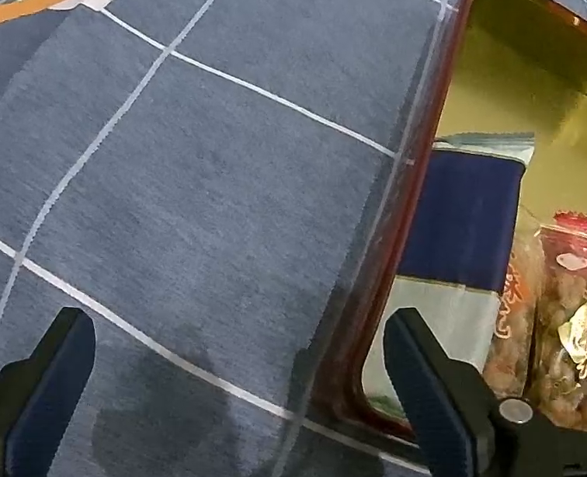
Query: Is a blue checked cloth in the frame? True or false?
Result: true
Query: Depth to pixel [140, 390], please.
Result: 0.163 meters
